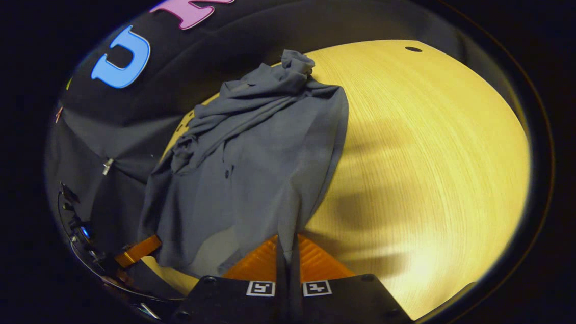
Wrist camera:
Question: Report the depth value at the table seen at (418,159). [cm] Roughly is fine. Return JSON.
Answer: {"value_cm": 13}

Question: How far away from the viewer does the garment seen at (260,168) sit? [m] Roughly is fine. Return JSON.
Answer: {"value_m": 0.23}

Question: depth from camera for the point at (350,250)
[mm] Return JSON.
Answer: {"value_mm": 122}

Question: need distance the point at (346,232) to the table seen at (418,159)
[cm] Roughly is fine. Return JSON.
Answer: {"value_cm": 12}

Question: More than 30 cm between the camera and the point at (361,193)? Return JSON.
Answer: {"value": false}

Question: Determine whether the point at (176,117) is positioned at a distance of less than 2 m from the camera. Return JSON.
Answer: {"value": true}

